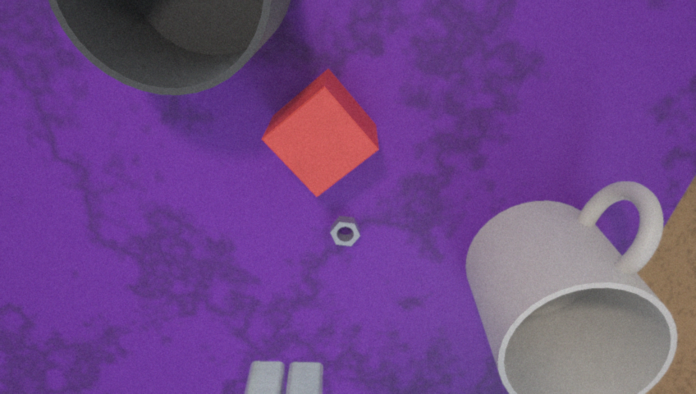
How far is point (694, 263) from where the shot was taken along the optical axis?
67.3 centimetres

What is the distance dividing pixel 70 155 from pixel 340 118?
17.2 centimetres

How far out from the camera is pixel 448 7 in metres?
0.27

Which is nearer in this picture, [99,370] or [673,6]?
[673,6]

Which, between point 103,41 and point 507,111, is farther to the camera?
point 507,111

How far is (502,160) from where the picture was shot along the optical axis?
0.31 meters

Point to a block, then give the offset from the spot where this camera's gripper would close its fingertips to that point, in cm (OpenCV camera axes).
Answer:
(322, 134), offset (0.1, -7.5, 14.2)

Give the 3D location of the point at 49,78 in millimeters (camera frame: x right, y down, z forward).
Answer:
(-166, -66, 293)

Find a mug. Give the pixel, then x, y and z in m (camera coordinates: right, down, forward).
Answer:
[578,322], at (0.146, 0.080, 0.333)

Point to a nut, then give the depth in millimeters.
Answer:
(345,238), 330 millimeters

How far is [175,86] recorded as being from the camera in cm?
21.9

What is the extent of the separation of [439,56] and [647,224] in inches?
5.26

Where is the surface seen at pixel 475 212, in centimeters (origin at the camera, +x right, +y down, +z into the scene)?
(7.9, 0.9, 32.6)

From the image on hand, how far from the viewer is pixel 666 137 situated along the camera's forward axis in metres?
0.30

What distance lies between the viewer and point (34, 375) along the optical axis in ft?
1.28

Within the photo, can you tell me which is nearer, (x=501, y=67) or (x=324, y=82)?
(x=324, y=82)

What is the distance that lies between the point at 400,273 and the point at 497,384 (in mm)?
122

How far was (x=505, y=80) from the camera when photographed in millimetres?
290

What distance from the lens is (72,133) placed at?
1.007 feet

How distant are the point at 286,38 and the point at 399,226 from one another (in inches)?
5.18
